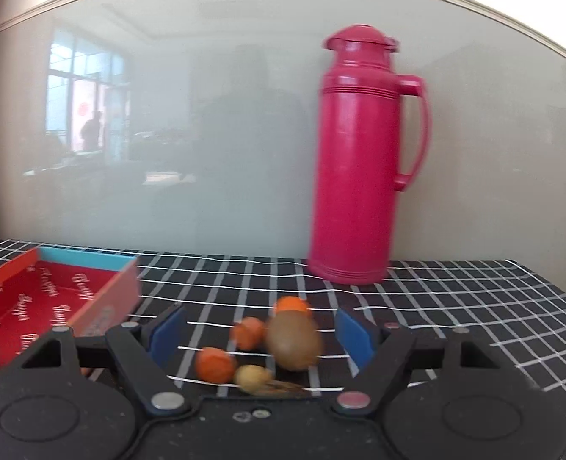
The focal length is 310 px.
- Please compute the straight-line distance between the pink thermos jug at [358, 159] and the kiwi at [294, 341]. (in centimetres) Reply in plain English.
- The 3D distance between the pink thermos jug at [358, 159] and the kiwi at [294, 341] comes to 26.3 centimeters.
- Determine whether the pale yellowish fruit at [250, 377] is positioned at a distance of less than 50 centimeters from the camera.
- yes
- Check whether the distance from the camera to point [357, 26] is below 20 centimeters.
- no
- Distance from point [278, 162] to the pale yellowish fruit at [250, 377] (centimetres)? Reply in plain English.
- The real-world distance between the pale yellowish fruit at [250, 377] and point [278, 162] is approximately 37.9 centimeters.
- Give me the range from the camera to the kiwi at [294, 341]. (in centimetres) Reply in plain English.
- The estimated depth of the kiwi at [294, 341] from the camera is 25.3 centimeters.
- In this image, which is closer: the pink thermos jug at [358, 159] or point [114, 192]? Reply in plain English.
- Depth-wise, of the pink thermos jug at [358, 159] and point [114, 192], the nearer is the pink thermos jug at [358, 159].
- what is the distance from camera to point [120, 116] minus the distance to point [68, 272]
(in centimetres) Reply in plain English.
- The depth gap between point [68, 272] and the farther point [120, 116] is 15.3 centimeters.
